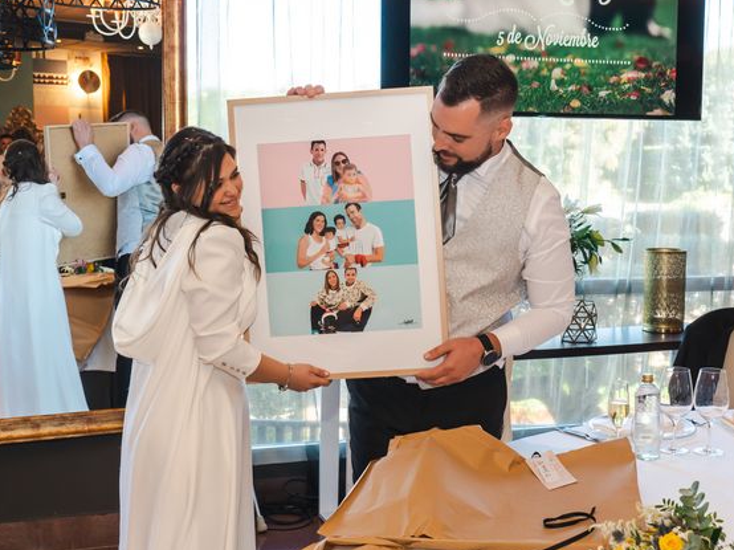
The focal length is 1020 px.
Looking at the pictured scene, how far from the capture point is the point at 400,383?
252cm

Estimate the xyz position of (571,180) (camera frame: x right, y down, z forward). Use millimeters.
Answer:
(946, -435, 4728)

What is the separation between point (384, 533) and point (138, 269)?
1.15 m

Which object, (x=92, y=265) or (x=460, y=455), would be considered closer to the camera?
(x=460, y=455)

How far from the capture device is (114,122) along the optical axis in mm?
3732

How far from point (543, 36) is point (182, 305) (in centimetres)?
257

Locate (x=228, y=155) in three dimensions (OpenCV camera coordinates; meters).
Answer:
(-0.34, -0.29, 2.49)

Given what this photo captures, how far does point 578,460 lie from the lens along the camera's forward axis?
1.92 metres

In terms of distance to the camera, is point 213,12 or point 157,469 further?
point 213,12

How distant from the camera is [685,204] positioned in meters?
4.89

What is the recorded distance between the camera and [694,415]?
2.64 metres

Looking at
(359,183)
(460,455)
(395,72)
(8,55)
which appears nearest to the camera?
(460,455)

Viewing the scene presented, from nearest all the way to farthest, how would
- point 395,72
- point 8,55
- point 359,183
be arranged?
point 359,183 < point 8,55 < point 395,72

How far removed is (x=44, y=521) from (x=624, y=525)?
2.89 m

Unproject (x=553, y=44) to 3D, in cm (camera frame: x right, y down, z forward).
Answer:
(81, -100, 445)

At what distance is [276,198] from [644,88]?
2.63m

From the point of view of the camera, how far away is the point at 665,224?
4.88 metres

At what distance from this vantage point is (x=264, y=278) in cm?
245

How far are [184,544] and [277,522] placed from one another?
5.44 ft

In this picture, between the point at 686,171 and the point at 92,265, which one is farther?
the point at 686,171

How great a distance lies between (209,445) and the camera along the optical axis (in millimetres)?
2573

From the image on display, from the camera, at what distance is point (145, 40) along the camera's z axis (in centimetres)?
379

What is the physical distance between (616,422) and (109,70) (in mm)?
2236
